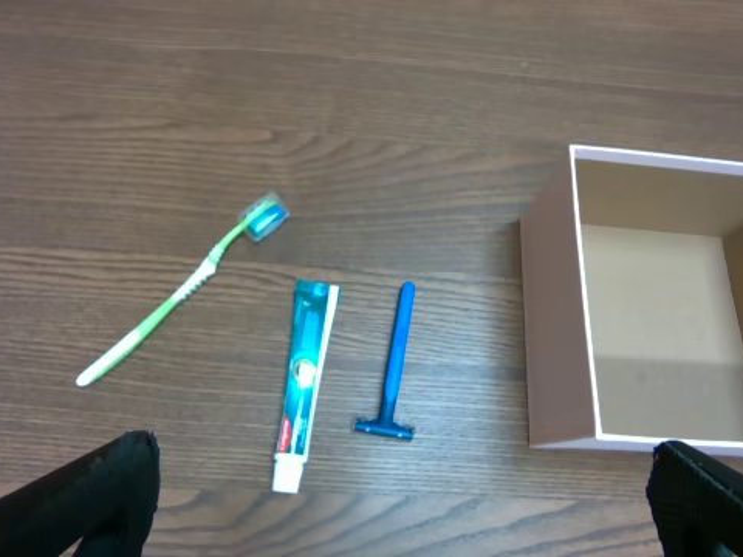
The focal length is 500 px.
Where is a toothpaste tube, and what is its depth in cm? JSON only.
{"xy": [318, 294], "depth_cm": 37.1}
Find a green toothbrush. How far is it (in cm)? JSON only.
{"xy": [267, 214], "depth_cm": 38.5}
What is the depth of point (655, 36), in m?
0.524
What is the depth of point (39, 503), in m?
0.066
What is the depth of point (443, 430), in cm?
35.4
